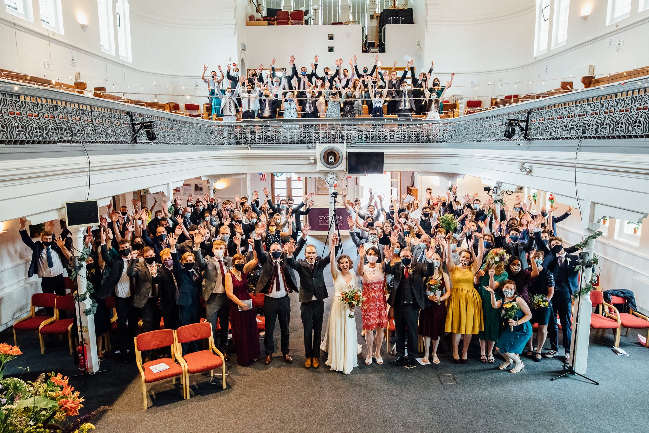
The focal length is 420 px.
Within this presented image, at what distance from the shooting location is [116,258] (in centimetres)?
683

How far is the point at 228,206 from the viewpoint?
10758mm

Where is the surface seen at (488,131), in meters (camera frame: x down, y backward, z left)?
(-1.99, -9.80, -3.85)

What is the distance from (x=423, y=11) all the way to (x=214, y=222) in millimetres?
14624

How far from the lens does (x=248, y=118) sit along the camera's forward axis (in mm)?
14062

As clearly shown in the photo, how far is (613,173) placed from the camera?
5.49 metres

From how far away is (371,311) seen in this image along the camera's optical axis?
6.47m

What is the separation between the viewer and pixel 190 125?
11.3 m

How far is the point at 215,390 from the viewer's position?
6020 millimetres

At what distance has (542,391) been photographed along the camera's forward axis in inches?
233

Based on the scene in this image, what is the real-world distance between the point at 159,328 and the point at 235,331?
4.41 feet

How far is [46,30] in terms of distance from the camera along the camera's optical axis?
37.7 ft

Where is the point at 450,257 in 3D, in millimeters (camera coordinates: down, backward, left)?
(657, -6660, -2004)

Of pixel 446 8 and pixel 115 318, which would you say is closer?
pixel 115 318

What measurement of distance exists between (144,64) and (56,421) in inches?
671

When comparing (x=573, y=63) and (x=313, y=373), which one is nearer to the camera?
(x=313, y=373)

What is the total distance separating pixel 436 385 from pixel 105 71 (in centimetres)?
1441

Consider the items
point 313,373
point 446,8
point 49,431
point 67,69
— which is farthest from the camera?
point 446,8

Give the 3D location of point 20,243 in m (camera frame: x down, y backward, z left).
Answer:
(0.59, -9.05, 6.59)

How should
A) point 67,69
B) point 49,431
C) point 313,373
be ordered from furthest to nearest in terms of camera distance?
point 67,69, point 313,373, point 49,431

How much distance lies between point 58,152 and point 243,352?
395 cm

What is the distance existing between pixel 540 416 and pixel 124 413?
5374mm

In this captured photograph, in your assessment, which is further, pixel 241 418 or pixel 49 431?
pixel 241 418
